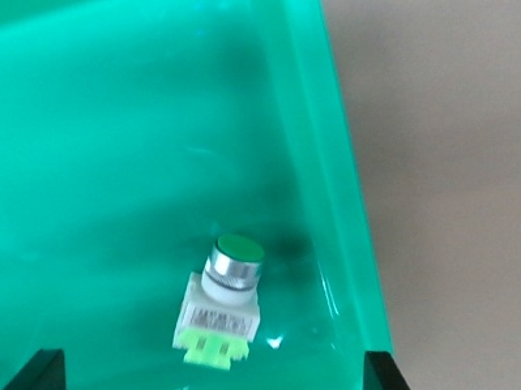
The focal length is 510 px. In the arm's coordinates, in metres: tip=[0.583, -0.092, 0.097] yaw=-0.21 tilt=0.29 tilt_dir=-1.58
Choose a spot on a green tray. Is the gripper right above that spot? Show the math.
Green tray: pixel (89, 48)
Going straight down, the gripper lands at: (215, 221)
Gap right in the image ≈ -0.052 m
Gap up in the image ≈ 0.088 m
Image right, in the arm's axes = (cos(yaw), sin(yaw)) = (cos(-0.21), sin(-0.21)) = (0.978, -0.208)
Image up, in the arm's axes = (-sin(yaw), cos(yaw)) = (0.208, 0.978)
Move = gap right * image right + gap up * image up = -0.052 * (0.978, -0.208) + 0.088 * (0.208, 0.978) = (-0.033, 0.097) m
Target = tip + move = (0.583, -0.092) + (-0.033, 0.097) = (0.550, 0.005) m
Distance to move = sqrt((-0.033)^2 + 0.097^2) = 0.102 m
Lined up (within 0.02 m)? 0.102 >= 0.02, so no
